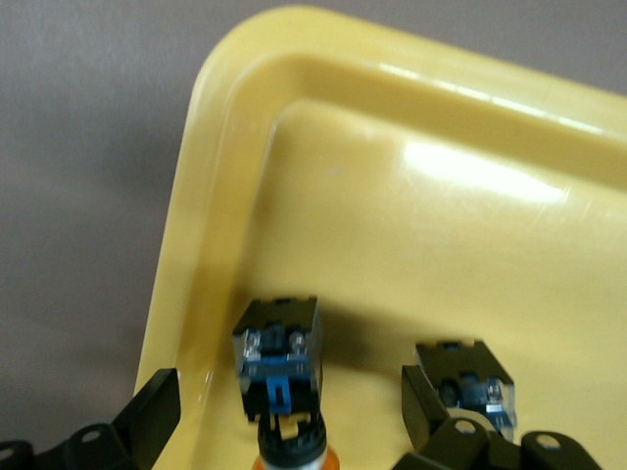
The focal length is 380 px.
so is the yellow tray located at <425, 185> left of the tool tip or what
No.
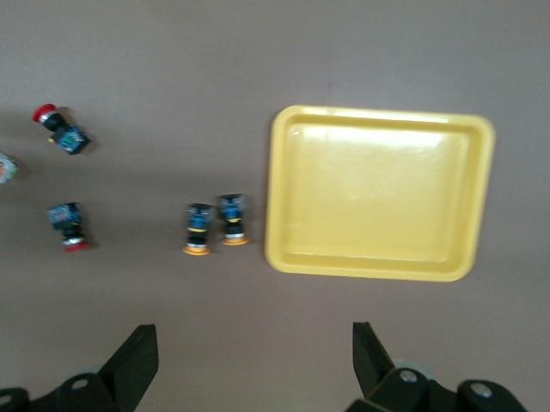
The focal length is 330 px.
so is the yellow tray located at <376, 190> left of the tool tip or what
No.
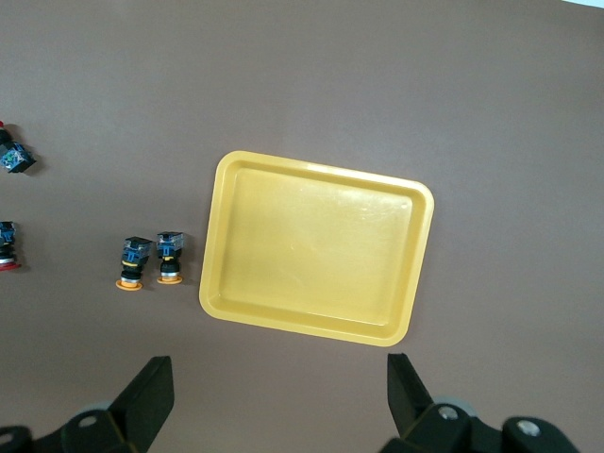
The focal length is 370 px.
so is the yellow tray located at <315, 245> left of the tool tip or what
No.
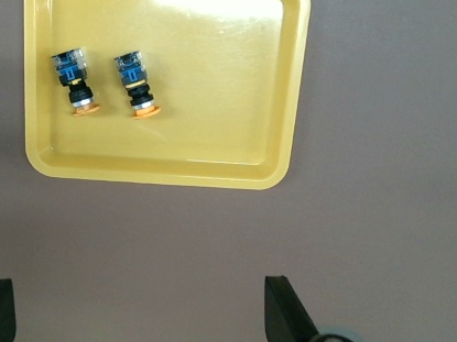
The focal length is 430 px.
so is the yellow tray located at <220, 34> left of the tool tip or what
No.
